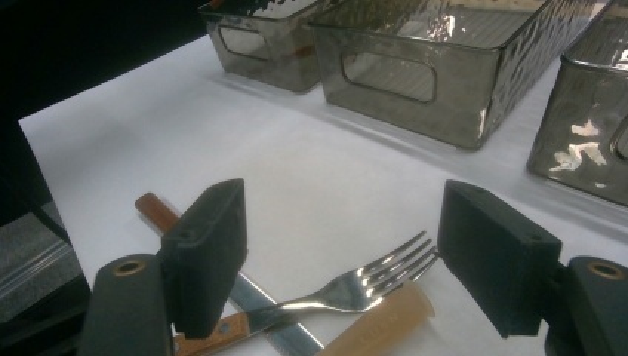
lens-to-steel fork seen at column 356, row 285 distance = 7 inches
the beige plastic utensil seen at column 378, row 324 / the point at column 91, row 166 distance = 12 inches
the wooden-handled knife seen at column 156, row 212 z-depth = 9 inches
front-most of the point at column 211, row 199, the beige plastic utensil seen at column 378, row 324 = The point at column 211, row 199
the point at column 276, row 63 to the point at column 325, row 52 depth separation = 2 inches
